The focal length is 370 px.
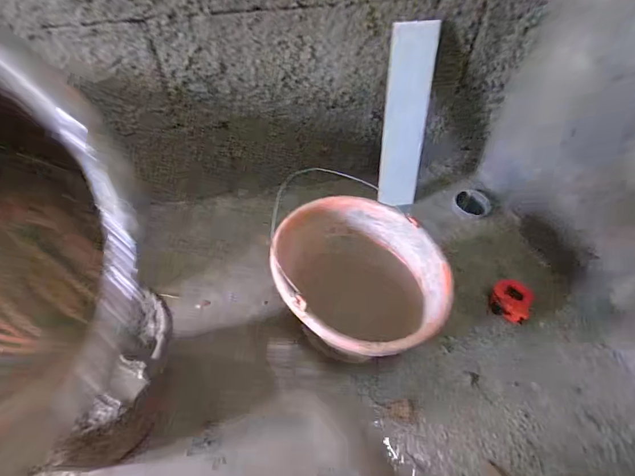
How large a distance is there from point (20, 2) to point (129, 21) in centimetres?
13.5

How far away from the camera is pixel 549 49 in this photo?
72.2 centimetres

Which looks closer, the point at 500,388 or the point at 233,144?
the point at 500,388

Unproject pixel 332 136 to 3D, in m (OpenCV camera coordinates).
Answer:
(0.033, -0.229, 0.840)

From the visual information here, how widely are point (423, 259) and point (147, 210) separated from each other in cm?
57.6

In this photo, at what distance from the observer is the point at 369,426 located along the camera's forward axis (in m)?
0.620

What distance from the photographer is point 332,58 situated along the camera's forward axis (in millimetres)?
708

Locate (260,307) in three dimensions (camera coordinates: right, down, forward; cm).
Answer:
(-11.3, 13.8, 73.8)

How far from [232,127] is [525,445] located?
0.779 meters

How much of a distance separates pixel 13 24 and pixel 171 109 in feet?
0.788

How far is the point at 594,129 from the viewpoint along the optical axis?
0.680 m

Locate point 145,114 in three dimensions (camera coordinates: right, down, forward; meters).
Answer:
(-0.321, -0.229, 0.696)

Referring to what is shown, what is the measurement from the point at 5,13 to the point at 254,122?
40.3 cm

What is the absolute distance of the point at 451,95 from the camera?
84.3 centimetres

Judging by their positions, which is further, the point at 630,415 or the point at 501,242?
the point at 501,242

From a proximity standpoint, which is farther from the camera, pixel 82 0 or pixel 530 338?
pixel 530 338

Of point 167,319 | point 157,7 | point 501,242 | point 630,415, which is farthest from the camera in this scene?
point 501,242

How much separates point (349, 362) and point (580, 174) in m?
0.563

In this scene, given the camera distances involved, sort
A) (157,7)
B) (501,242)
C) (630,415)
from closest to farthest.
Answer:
(157,7) → (630,415) → (501,242)

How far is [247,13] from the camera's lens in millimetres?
614

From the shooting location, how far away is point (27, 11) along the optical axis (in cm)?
53.2

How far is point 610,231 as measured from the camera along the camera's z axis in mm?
697

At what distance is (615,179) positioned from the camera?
2.177ft
